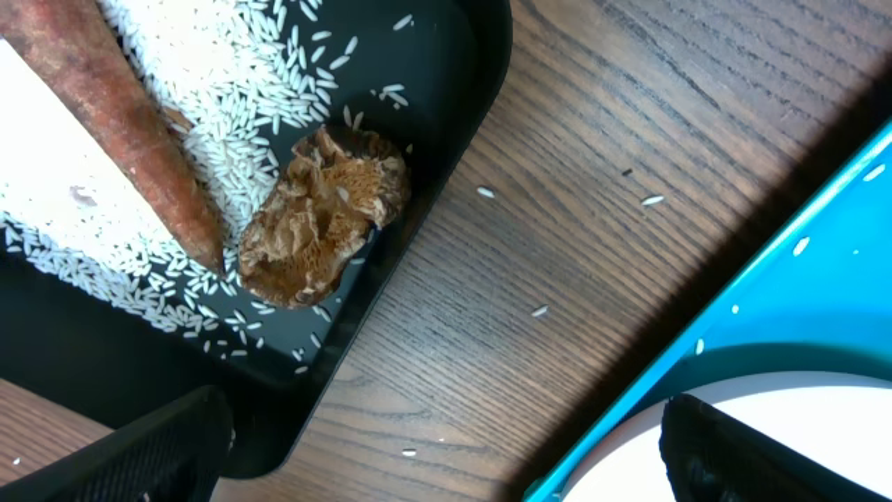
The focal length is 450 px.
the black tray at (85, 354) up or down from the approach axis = down
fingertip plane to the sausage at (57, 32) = 70 millimetres
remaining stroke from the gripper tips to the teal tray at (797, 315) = 62 millimetres
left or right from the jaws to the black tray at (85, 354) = left
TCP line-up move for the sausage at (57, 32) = 109 millimetres left and 72 millimetres up
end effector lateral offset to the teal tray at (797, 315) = 125 millimetres right
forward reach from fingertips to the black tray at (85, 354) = 66 millimetres
